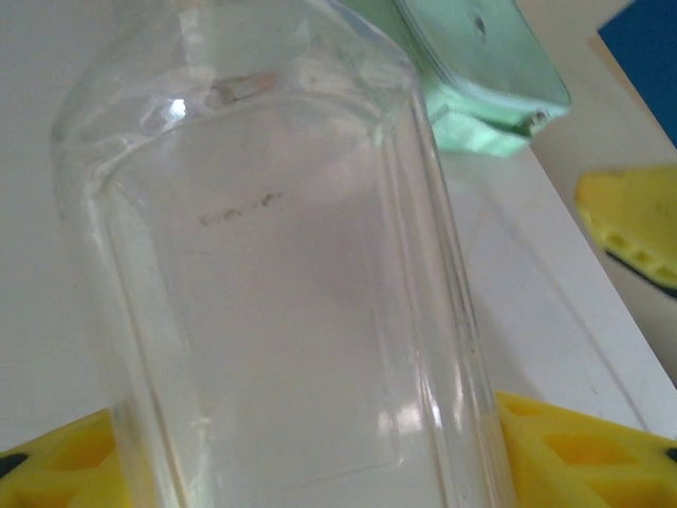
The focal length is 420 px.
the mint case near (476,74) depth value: 14.6in
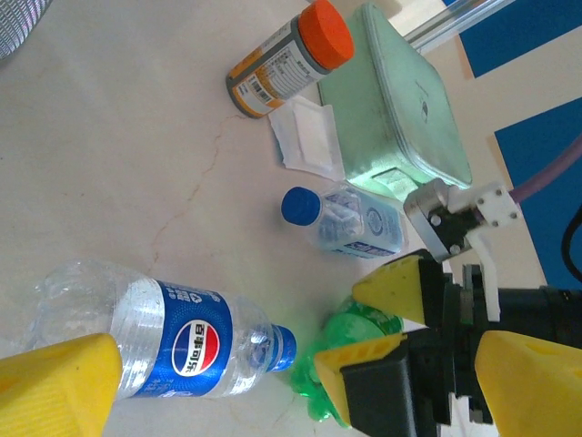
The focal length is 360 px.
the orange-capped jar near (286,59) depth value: 11.3in
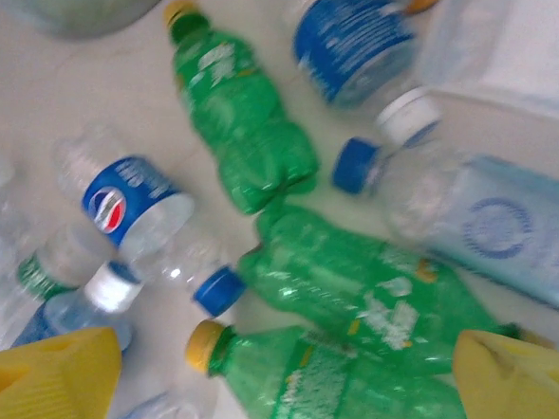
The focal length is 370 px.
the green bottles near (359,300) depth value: 7.0in
